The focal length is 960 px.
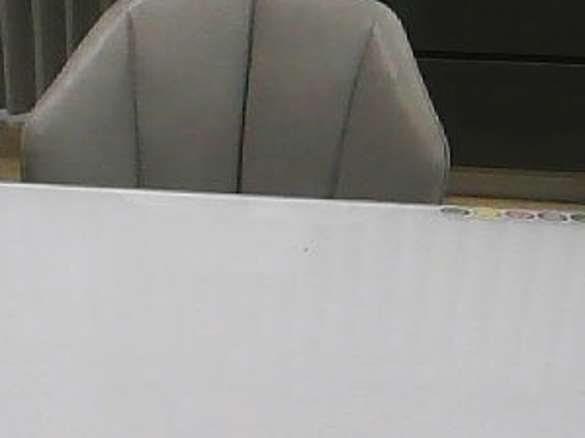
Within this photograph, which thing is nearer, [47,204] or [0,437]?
[0,437]

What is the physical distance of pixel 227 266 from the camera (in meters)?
0.720

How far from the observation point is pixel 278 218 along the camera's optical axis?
2.730ft

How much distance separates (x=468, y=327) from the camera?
0.649 metres

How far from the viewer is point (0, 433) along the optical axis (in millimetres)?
481

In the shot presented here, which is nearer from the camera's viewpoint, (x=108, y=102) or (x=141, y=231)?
(x=141, y=231)

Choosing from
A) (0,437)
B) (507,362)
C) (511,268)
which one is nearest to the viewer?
(0,437)

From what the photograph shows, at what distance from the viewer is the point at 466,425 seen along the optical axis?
1.741 ft

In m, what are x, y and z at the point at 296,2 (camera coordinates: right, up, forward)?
(0.003, 0.257, 1.179)

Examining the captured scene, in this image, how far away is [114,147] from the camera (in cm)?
113.8

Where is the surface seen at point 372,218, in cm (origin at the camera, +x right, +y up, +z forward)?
(6.9, 0.0, 84.7)

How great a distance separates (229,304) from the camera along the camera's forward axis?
2.160ft

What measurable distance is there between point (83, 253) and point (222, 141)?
47.8cm

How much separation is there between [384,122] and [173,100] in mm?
259

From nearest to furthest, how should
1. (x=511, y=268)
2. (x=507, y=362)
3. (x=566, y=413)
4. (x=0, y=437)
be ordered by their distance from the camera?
1. (x=0, y=437)
2. (x=566, y=413)
3. (x=507, y=362)
4. (x=511, y=268)

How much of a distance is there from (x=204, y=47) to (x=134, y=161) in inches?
6.37

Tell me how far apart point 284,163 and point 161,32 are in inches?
8.53

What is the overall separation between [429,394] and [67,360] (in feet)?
0.698

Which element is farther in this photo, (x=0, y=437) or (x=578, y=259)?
(x=578, y=259)

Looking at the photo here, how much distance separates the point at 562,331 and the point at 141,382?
0.286 meters

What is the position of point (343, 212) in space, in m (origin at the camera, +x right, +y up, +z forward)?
(0.044, 0.006, 0.859)

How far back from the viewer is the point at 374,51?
112.6cm

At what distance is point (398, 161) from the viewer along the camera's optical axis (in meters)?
1.071
